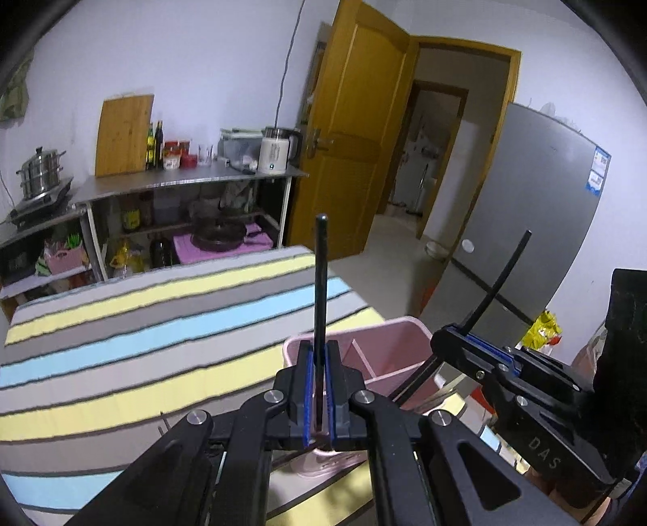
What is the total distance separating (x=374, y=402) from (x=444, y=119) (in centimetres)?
365.4

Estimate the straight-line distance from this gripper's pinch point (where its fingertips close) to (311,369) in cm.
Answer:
3.4

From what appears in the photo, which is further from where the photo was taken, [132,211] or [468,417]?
[132,211]

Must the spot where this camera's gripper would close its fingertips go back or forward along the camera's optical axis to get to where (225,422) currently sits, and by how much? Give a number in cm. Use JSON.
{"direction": "back", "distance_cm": 6.3}

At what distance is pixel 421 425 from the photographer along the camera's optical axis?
0.065m

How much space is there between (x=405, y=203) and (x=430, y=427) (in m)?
3.961

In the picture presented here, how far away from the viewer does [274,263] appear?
1.769ft

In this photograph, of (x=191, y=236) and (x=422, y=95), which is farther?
(x=422, y=95)

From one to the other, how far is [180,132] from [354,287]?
5.042 feet

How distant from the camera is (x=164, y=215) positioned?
116.4cm

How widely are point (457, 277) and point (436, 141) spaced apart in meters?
3.046

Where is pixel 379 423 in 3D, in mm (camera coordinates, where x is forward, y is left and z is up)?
(64, -17, -42)

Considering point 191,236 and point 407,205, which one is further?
point 407,205

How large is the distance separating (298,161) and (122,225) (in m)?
1.063

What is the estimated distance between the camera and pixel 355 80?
111.6cm

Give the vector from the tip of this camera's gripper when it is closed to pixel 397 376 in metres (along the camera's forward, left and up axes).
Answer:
(0.086, -0.073, -0.055)

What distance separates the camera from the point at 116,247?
3.404ft

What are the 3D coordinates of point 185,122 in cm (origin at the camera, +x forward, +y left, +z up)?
(103.3, 75.9, 89.8)

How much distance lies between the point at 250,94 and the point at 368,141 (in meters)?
0.843

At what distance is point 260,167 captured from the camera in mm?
1126

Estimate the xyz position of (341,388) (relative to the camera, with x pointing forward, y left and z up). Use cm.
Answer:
(8.2, -0.7, -3.7)

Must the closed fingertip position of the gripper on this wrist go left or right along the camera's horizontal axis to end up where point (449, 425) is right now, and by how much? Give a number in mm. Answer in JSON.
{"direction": "right", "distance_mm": 39}

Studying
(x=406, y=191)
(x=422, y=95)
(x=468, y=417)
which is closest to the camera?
(x=468, y=417)

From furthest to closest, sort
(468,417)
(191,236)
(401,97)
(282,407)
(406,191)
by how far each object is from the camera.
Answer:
1. (406,191)
2. (401,97)
3. (191,236)
4. (468,417)
5. (282,407)

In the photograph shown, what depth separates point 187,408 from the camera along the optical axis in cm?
24.5

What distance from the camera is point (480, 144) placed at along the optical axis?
1944 millimetres

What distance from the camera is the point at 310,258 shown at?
587 mm
